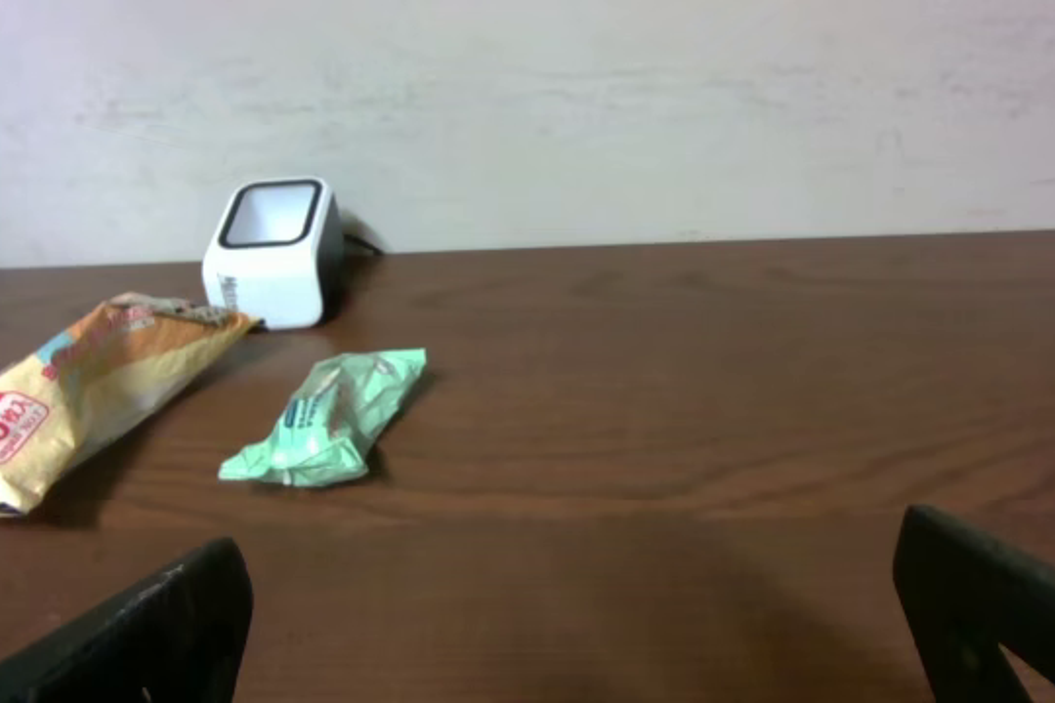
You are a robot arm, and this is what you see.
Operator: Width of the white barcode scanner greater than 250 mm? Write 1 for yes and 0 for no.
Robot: 0
